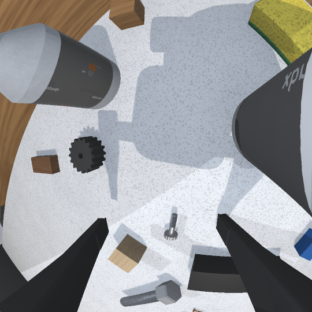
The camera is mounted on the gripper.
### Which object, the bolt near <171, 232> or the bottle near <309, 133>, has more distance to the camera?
bolt

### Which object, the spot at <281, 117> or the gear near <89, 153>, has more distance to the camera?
gear near <89, 153>

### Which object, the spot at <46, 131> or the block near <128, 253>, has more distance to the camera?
spot at <46, 131>

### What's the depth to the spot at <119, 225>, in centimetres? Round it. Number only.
18

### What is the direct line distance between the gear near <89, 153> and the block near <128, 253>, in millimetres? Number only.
114

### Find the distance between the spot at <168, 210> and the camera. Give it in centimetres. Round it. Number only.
15

